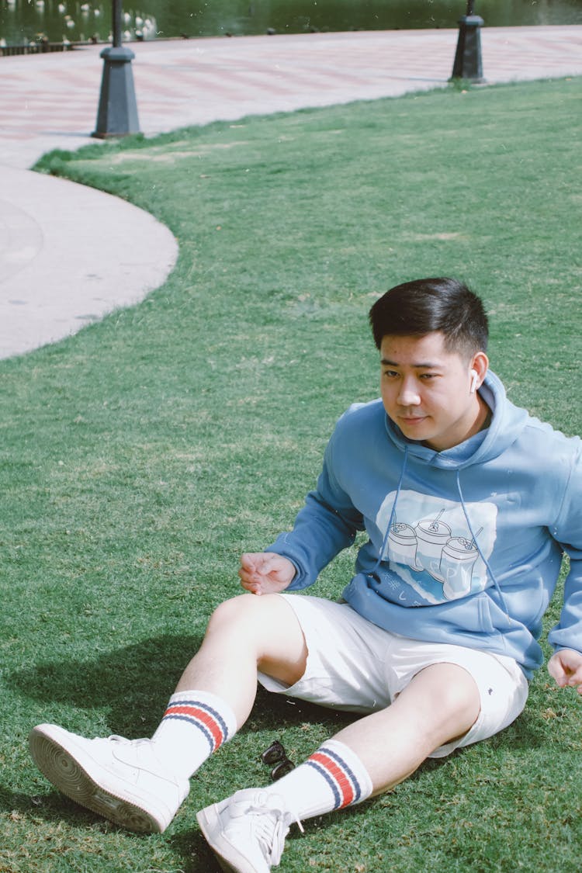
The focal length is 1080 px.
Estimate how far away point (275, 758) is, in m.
2.672
